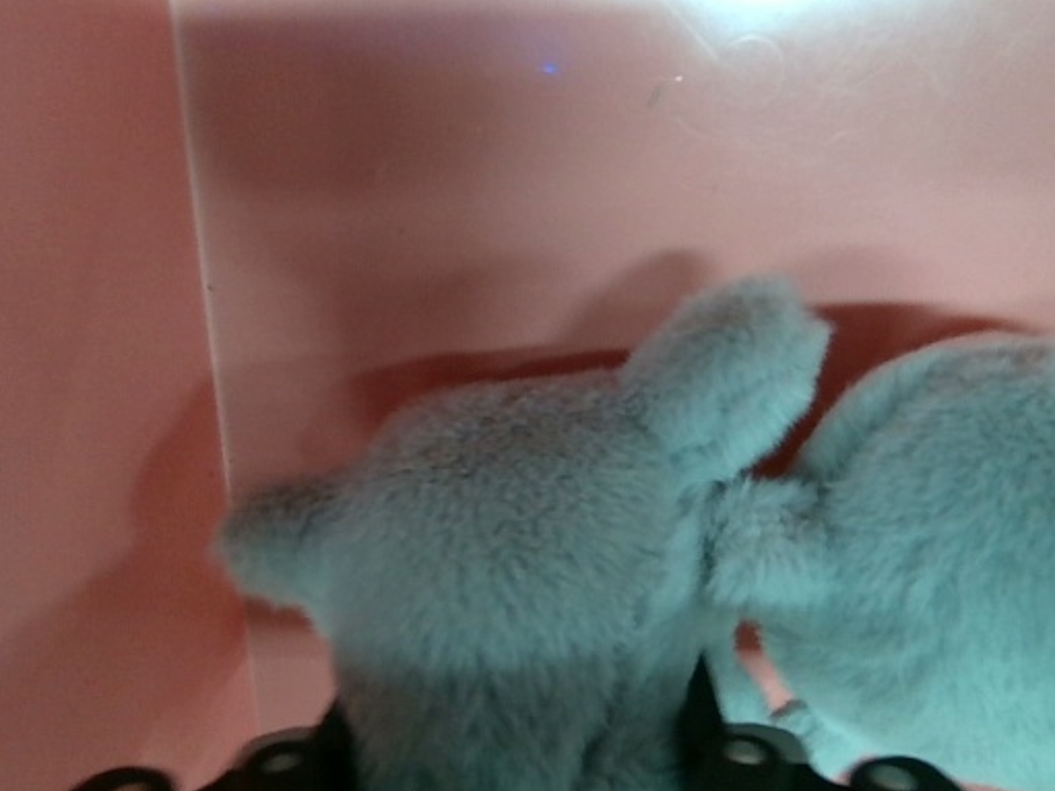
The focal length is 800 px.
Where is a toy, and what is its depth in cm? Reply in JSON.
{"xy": [985, 573], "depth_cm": 11.9}
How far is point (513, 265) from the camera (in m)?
0.164
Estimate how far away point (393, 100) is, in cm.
14.9
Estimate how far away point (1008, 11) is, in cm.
14.4
